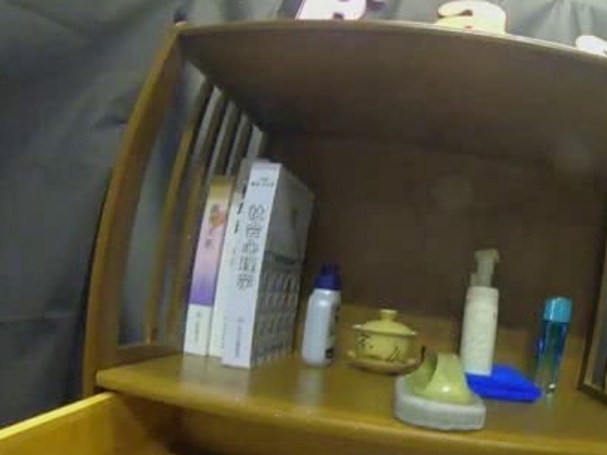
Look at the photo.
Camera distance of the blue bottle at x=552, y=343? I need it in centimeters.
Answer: Maybe 53.4 cm.
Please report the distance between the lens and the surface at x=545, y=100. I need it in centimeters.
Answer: 47.6 cm from the camera.
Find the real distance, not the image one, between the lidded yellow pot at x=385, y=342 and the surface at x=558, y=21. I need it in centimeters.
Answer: Best guess: 156.3 cm.
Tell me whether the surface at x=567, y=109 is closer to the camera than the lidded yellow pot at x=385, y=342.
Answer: yes
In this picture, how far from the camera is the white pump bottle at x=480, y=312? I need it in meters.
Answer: Maybe 0.573 m.
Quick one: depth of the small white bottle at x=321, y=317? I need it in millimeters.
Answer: Roughly 567 mm from the viewpoint.
